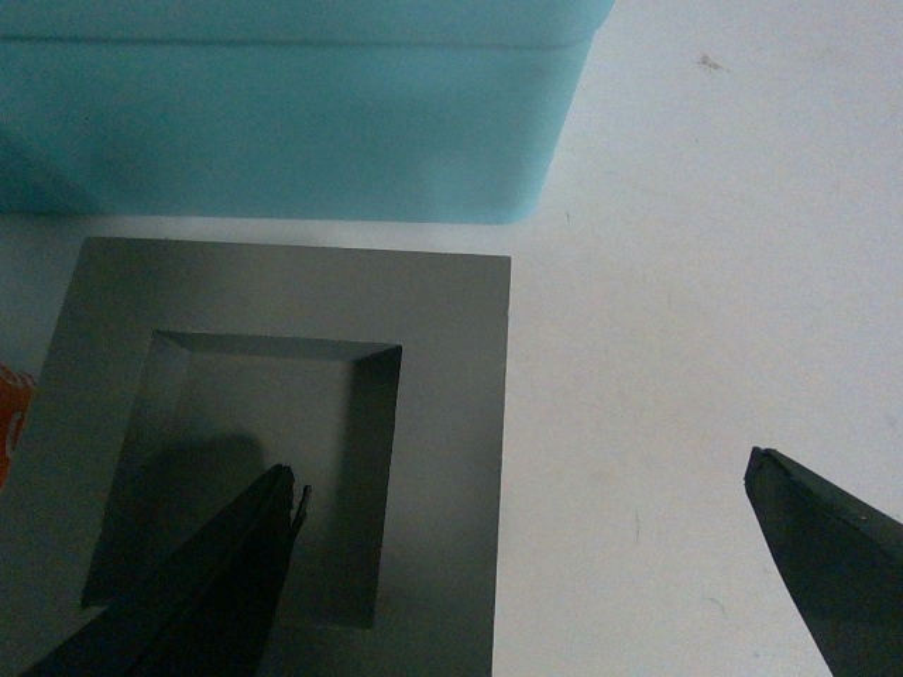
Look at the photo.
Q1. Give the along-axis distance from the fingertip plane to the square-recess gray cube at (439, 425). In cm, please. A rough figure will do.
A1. 1 centimeter

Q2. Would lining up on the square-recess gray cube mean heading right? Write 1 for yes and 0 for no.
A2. 0

